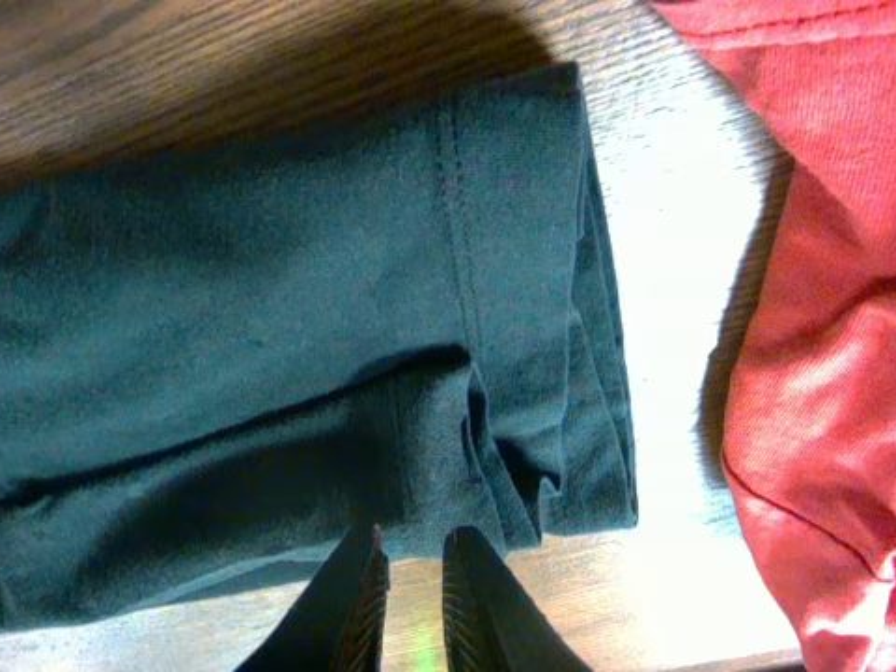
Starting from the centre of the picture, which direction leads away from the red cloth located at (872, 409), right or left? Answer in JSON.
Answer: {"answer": "left"}
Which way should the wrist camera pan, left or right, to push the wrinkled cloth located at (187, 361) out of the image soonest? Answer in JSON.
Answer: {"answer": "right"}
